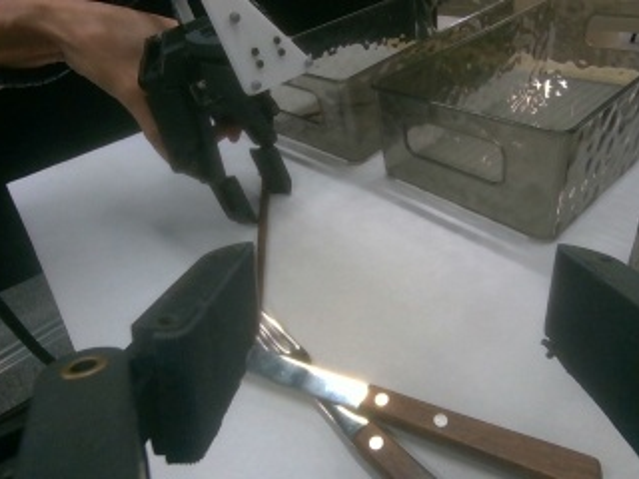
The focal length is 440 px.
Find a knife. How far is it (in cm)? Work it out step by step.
Position in the image: (518, 452)
Opposite edges: (418, 433), (428, 403)
Size in the image = √((428 - 418)² + (433 - 403)²) = 32 px
Physical size ≈ 1.3 cm
Distance from the camera = focal length · physical size / size in the image = 440 · 1.3 / 32 = 17.9 cm
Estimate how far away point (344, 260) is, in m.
0.290
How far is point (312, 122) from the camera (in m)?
0.394
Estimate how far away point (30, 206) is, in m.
0.418
